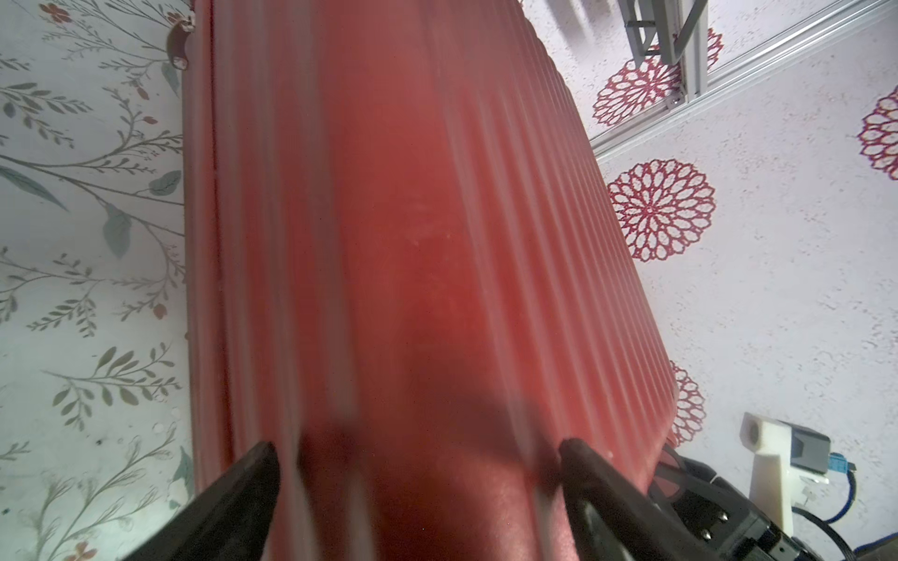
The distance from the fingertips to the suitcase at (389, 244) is 61 mm.
